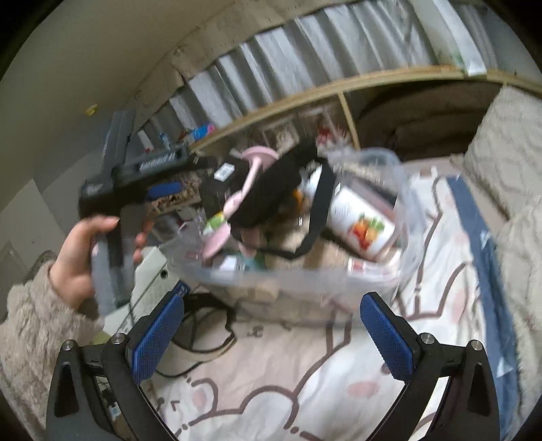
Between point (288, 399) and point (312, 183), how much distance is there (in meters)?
0.312

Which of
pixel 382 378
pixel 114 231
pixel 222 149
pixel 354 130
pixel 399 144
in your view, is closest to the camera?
pixel 114 231

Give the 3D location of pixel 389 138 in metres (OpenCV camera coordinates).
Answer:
(0.364, -0.294, 0.528)

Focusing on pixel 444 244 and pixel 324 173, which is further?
pixel 444 244

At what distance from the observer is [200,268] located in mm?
284

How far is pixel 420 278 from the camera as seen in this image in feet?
0.999

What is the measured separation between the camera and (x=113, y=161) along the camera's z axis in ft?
0.479

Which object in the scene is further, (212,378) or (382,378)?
(212,378)

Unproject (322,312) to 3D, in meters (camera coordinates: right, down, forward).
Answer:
(0.076, 0.119, 0.295)

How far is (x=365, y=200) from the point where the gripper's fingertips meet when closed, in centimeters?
14.0

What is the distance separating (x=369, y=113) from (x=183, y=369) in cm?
94.9

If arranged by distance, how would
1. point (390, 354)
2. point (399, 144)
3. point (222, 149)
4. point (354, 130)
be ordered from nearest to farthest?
point (390, 354), point (399, 144), point (354, 130), point (222, 149)

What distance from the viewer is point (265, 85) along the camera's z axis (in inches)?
33.52

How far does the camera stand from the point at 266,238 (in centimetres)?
27.4

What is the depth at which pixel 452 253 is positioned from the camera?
0.935 ft

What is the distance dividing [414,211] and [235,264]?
9.26 inches

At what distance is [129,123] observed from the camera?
15.7 centimetres

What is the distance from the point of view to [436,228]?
34.2 centimetres

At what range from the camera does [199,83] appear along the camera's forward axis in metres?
0.927

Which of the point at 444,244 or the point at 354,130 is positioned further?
the point at 354,130

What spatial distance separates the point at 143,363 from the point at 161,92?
1.493 meters

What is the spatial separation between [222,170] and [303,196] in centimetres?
16.3

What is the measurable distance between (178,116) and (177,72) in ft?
1.031

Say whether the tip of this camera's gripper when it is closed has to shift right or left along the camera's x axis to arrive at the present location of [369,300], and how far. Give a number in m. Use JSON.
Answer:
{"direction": "right", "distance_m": 0.051}

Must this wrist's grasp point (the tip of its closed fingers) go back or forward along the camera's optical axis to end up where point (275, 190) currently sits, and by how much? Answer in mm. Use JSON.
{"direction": "forward", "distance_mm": 89}

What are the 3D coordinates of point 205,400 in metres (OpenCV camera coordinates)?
(-0.123, 0.306, 0.279)

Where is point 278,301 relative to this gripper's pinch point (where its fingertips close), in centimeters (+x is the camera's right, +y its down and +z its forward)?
(0.9, 6.4, 17.2)
